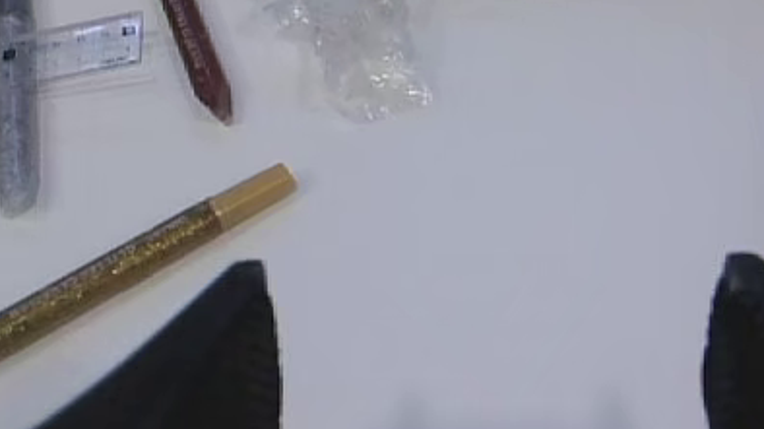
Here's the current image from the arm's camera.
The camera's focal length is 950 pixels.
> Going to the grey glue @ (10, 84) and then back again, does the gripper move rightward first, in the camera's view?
no
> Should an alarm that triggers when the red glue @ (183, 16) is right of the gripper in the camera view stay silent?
yes
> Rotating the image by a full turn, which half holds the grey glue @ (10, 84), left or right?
left
